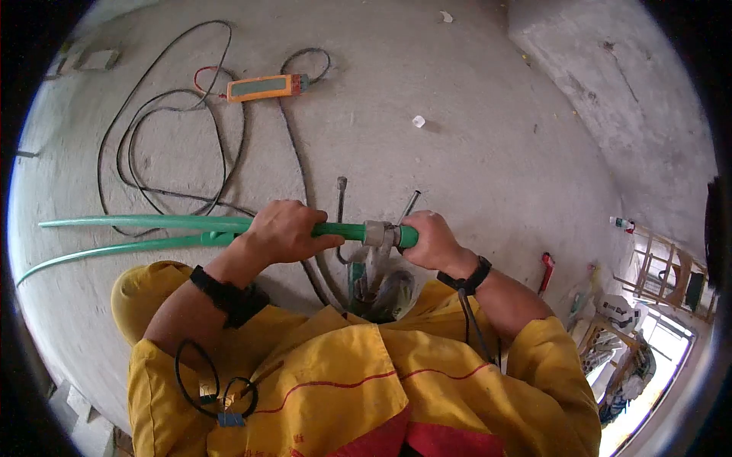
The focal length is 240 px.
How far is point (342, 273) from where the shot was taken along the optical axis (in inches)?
23.33

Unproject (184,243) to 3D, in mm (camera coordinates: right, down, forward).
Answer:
(-469, 19, 475)

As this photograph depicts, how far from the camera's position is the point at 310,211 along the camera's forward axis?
0.322 m

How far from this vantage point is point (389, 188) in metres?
0.578

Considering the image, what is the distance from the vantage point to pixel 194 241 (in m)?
0.479

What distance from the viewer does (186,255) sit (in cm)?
48.7

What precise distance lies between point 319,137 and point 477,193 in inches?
18.78

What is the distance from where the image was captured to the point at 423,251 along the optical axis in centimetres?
34.9

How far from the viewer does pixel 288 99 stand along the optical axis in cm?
47.3

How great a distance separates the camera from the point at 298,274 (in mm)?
581

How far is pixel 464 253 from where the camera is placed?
0.349 meters

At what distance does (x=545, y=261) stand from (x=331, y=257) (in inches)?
33.58

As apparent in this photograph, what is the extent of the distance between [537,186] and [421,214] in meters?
0.655

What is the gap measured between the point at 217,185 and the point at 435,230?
496 millimetres

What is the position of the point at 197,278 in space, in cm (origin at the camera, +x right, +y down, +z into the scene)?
(-22.2, 5.6, 24.7)

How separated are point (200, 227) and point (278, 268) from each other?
0.231 metres

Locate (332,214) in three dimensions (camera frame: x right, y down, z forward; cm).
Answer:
(-7.9, -5.2, 56.1)
